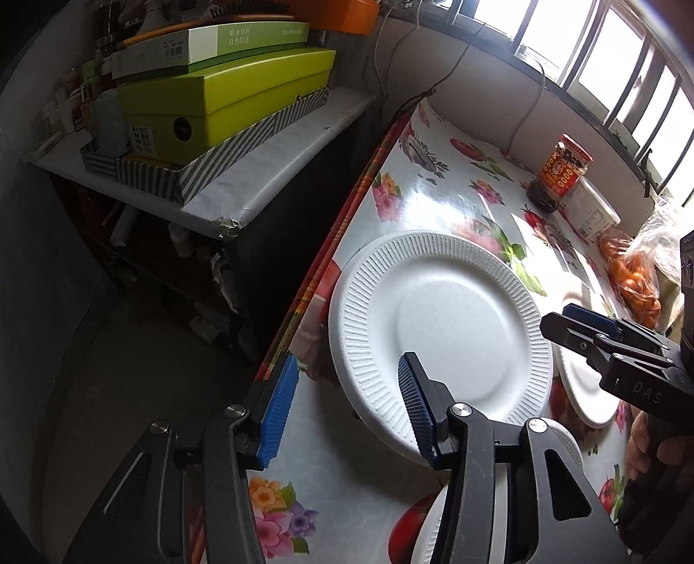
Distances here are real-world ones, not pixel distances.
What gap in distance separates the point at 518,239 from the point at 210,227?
0.33 m

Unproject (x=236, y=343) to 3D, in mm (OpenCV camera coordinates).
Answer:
(-313, 149, 716)

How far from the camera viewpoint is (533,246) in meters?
0.27

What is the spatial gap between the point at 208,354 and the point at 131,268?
0.35 metres

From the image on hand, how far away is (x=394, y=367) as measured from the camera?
0.492 ft

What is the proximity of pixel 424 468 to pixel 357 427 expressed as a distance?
50 millimetres

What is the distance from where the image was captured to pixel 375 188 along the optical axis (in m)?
0.21

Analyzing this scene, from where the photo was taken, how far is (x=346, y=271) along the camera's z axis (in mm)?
168

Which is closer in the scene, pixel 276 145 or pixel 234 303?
pixel 276 145

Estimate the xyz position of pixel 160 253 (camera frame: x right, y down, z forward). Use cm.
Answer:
(-39.2, -8.1, 46.4)

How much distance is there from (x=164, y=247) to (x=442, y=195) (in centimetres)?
53.7

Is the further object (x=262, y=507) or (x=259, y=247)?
(x=259, y=247)

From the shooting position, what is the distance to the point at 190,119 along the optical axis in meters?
0.17

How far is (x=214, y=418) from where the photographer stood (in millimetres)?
70

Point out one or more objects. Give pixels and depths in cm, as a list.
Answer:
- white ribbed paper plate (438, 343): 16.7 cm

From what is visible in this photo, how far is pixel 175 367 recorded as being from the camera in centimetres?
68.4

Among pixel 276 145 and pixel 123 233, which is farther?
pixel 123 233

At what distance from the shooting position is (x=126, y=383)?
608 millimetres
